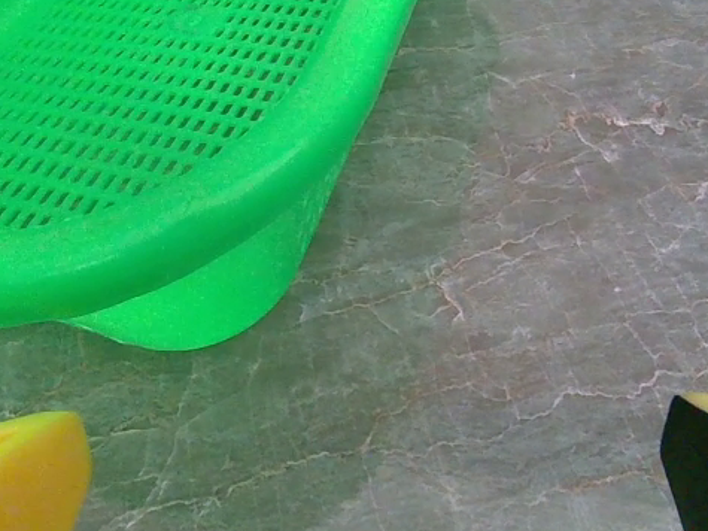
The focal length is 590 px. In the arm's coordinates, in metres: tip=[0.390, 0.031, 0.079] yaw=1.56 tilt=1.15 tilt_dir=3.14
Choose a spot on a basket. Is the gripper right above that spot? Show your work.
Basket: pixel (149, 36)
Where the gripper would land: (385, 521)
Error right in the image ~ -0.106 m
Error up in the image ~ 0.204 m
Image right, in the arm's axes = (cos(yaw), sin(yaw)) = (cos(1.56), sin(1.56)) = (0.011, 1.000)
Image up, in the arm's axes = (-sin(yaw), cos(yaw)) = (-1.000, 0.011)
Move = error right * image right + error up * image up = -0.106 * (0.011, 1.000) + 0.204 * (-1.000, 0.011) = (-0.205, -0.104) m
Goal = tip + move = (0.390, 0.031) + (-0.205, -0.104) = (0.185, -0.073) m
Length of the move = sqrt((-0.205)**2 + (-0.104)**2) = 0.230 m
Lined up (within 0.02 m)? 0.230 >= 0.02, so no
